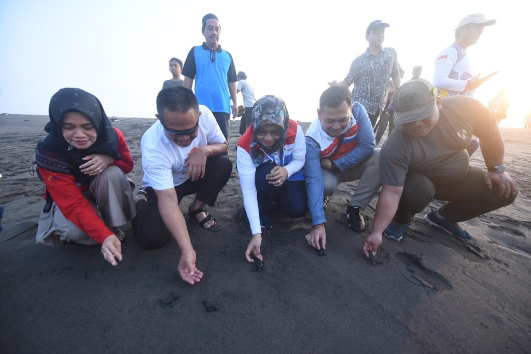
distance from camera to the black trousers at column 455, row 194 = 157.9 cm
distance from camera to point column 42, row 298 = 116.0 cm
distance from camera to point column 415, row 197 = 149.1 cm
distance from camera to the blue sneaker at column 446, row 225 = 164.1 cm
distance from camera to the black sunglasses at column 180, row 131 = 129.1 cm
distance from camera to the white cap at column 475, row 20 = 173.2 cm
